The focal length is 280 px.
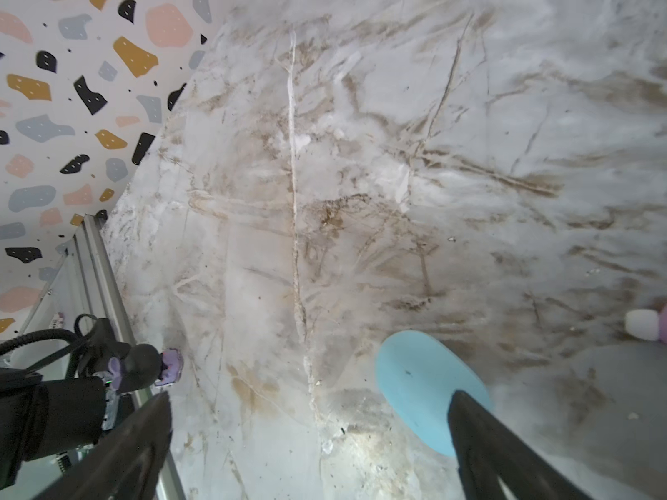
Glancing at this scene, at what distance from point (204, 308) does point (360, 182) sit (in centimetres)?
18.5

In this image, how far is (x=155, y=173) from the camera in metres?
0.37

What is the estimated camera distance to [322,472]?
7.21 inches

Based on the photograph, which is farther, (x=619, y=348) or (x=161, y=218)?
(x=161, y=218)

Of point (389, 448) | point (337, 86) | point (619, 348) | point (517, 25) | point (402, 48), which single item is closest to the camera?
point (619, 348)

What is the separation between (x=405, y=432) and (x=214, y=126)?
1.125 ft

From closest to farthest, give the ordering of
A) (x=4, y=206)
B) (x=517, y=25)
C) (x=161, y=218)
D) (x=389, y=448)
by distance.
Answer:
(x=389, y=448) < (x=517, y=25) < (x=161, y=218) < (x=4, y=206)

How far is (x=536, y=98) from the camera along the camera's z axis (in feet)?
0.58

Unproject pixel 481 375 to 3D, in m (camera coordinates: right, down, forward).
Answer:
(0.078, 0.063, 0.159)

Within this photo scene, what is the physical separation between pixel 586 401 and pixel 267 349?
188 millimetres

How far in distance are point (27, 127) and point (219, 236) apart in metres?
0.34

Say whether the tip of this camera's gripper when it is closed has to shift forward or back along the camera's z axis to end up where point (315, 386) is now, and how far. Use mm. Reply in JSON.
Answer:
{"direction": "forward", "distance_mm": 104}

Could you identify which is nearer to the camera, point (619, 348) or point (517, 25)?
point (619, 348)

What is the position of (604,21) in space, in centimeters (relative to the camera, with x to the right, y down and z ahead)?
(15.2, -12.1, 17.1)

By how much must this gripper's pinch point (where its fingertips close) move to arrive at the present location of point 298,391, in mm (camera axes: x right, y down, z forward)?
(-17, 47, 109)

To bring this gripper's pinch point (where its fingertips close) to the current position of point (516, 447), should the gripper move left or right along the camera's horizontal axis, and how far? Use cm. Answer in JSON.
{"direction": "right", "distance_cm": 5.3}

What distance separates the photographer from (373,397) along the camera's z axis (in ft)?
0.59

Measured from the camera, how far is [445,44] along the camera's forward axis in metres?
0.21

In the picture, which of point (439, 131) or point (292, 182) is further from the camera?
point (292, 182)

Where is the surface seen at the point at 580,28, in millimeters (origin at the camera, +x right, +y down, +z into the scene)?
(143, -121, 176)

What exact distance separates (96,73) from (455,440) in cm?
54.3

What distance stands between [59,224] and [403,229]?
0.56 meters

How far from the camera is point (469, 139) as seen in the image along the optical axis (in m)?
0.19

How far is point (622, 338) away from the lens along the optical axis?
139mm

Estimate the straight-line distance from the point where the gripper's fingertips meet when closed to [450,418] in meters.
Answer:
0.05

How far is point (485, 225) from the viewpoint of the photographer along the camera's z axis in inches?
6.86

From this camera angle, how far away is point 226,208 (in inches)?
11.19
